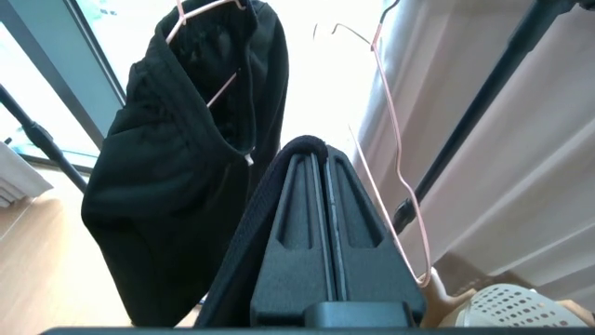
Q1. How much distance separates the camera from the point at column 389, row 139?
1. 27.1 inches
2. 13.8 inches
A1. 1.

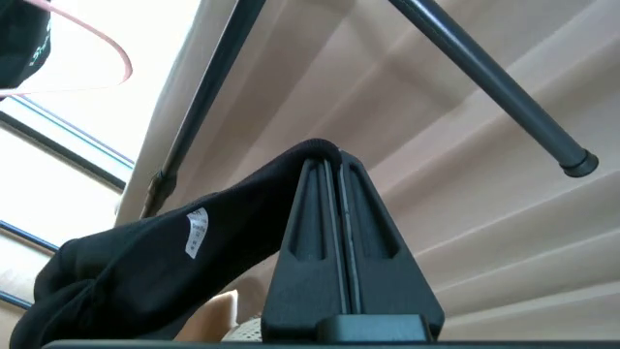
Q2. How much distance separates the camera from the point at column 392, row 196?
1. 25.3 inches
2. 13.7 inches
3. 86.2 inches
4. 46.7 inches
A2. 1.

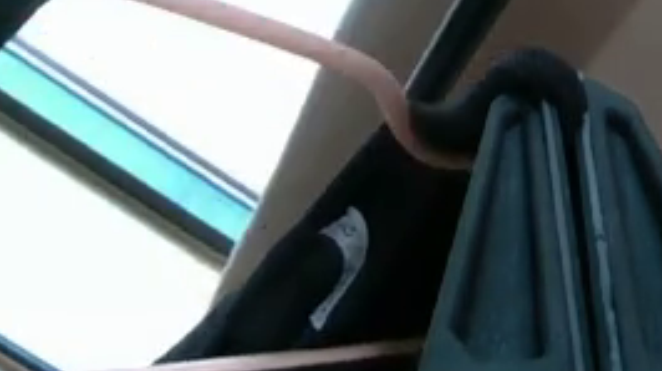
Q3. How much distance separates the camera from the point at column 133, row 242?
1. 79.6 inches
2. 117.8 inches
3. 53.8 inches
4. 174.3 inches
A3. 3.

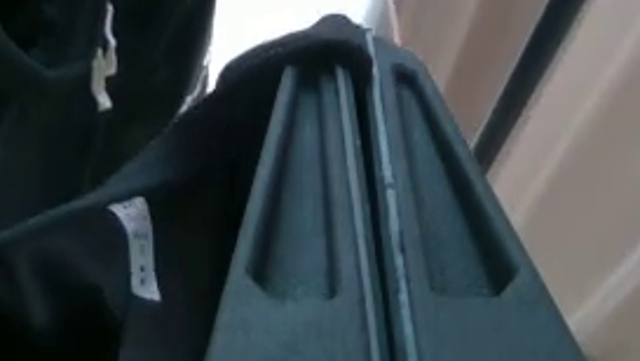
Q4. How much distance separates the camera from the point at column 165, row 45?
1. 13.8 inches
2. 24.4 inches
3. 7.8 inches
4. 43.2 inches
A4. 2.

